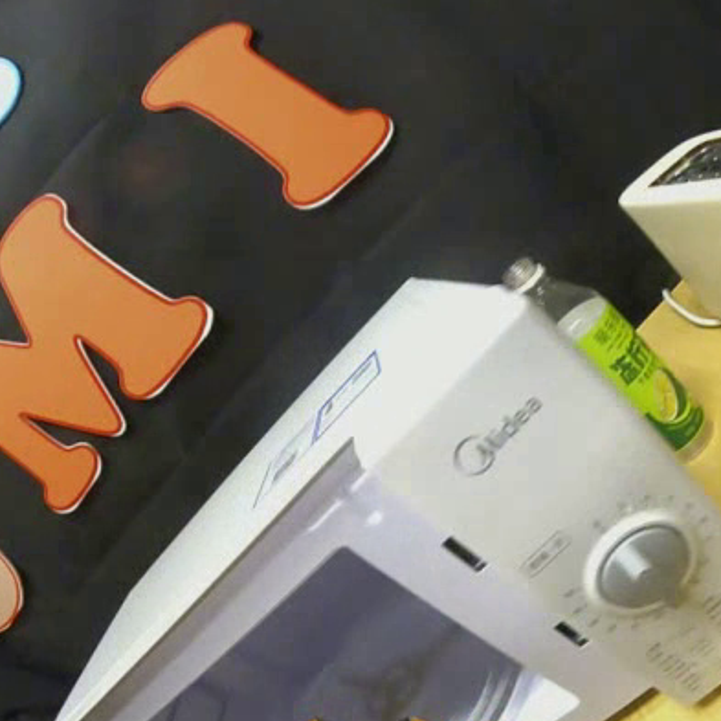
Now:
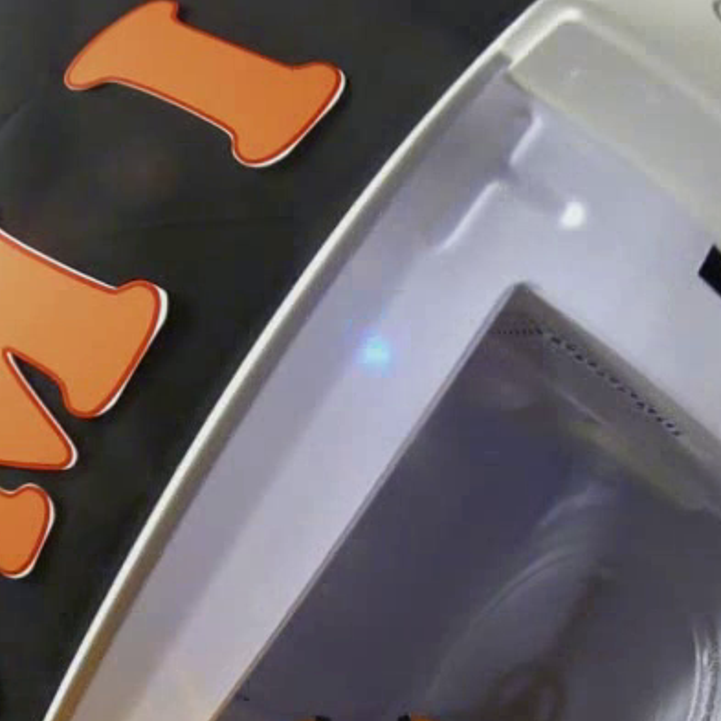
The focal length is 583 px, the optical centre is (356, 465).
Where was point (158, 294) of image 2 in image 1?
[206, 310]
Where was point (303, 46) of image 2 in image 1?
[360, 89]
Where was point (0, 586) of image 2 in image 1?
[45, 517]
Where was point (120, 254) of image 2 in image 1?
[177, 268]
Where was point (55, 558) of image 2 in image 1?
[95, 502]
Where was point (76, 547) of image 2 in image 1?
[112, 496]
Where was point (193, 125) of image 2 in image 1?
[251, 160]
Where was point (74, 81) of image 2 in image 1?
[149, 101]
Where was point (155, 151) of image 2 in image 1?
[215, 178]
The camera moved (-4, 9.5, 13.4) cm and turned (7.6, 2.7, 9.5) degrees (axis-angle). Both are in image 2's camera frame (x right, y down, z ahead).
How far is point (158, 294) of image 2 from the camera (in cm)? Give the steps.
Same point in image 1: (206, 310)
Lens distortion: too large to triangulate
Estimated depth ≈ 49.9 cm
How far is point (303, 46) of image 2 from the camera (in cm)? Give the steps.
Same point in image 1: (360, 89)
Lens distortion: too large to triangulate
Estimated depth ≈ 45.7 cm
